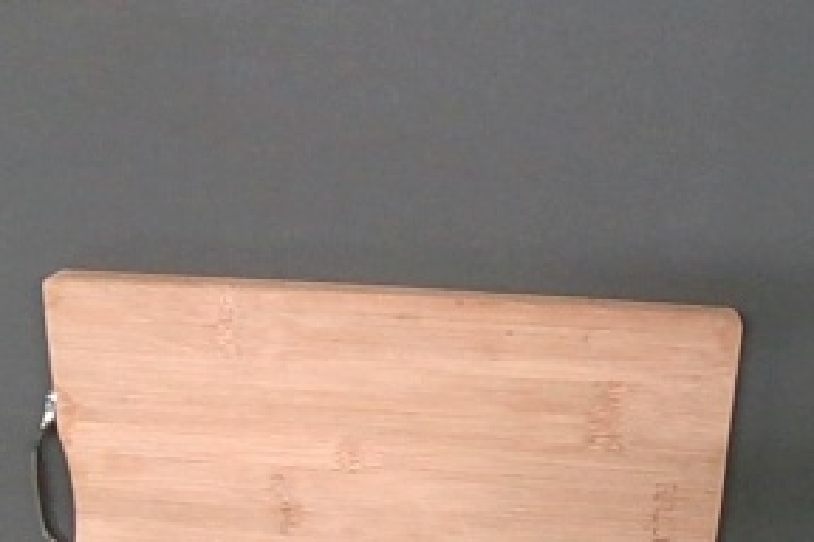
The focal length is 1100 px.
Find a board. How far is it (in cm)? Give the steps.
Pixel: (382, 503)
Endpoints: (71, 490), (717, 528)
Apparent span = sqrt((717 - 71)^2 + (528 - 490)^2) = 647 px
Physical span: about 32.6 cm
Depth = focal length * physical span / apparent span = 1100 * 32.6 / 647 = 55.4 cm
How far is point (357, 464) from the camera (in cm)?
53.8
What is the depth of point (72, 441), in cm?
55.4
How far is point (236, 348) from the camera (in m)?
0.526
